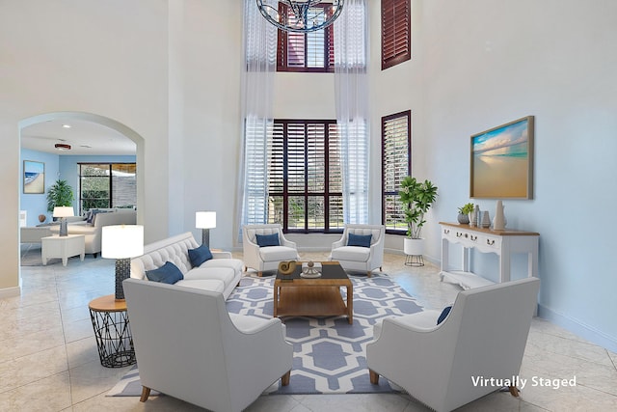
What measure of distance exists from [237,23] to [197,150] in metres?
3.29

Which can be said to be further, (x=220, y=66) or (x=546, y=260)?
(x=220, y=66)

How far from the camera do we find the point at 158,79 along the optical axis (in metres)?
5.62

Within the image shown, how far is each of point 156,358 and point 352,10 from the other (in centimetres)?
835

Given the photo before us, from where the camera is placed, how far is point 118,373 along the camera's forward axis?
100 inches

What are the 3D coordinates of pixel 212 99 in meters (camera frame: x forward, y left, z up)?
(7.36, 2.19, 2.42)

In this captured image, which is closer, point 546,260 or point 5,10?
point 546,260

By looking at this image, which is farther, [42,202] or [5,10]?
[42,202]

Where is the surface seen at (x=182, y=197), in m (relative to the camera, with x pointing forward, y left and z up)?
(6.55, 2.56, 0.18)

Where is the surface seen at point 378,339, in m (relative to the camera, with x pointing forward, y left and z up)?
(2.24, -0.49, -0.93)

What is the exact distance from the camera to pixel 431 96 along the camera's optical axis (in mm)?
6512

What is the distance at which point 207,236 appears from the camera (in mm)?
5434

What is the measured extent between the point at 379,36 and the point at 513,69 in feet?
14.4

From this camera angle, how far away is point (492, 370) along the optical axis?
6.57 feet

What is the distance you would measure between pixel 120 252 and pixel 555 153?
4.50 meters

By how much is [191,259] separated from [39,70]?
11.2ft

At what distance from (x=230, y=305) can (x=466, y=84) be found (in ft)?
16.2

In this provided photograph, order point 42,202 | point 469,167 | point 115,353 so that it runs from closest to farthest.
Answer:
point 115,353 < point 469,167 < point 42,202

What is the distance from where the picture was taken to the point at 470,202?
5.21m

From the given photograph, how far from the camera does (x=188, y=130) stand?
269 inches

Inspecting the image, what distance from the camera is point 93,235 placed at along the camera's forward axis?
23.2 ft

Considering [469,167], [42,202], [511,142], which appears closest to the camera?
[511,142]

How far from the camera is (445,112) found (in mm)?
5961
